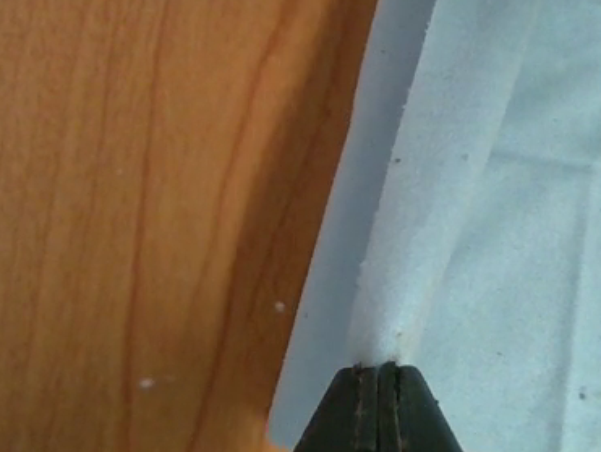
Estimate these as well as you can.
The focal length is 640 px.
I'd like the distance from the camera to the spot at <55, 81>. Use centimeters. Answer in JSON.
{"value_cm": 12.8}

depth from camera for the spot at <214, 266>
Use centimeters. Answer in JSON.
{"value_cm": 12.8}

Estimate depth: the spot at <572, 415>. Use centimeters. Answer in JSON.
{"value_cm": 12.8}

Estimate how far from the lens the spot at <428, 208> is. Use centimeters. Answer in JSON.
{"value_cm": 12.6}

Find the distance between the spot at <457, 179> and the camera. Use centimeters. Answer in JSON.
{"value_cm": 12.7}

